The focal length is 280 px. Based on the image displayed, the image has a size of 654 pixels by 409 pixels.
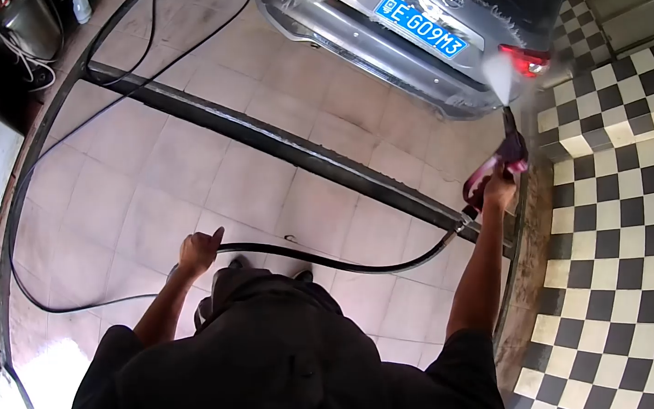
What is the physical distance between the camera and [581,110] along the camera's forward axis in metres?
1.745

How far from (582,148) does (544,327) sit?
175.2cm

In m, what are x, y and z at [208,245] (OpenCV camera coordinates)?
(-0.218, 0.075, 0.487)

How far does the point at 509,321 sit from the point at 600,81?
237.7cm

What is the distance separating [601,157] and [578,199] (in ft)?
1.634

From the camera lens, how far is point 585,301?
1628mm

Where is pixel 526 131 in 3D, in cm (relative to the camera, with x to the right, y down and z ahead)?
(189.0, -69.8, 215.2)

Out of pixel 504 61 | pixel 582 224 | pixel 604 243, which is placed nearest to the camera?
pixel 504 61

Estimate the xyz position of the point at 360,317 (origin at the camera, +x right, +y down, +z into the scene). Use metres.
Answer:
(0.187, 0.659, 1.556)

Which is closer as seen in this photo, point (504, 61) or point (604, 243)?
point (504, 61)

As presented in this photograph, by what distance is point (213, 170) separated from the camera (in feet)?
4.327

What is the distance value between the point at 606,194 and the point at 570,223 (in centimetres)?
50.0

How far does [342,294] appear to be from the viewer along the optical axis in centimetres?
152.1

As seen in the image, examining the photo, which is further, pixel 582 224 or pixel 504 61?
pixel 582 224

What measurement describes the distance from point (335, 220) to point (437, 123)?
1021 millimetres

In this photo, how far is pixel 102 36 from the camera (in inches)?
42.09

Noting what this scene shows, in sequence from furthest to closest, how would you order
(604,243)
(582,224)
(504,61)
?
(582,224) > (604,243) > (504,61)

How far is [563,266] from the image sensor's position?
6.404 feet

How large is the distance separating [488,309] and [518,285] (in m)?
2.119

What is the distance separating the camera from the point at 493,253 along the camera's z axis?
0.432 meters

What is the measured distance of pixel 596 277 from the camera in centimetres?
159.0

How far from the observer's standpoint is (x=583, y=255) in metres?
1.777
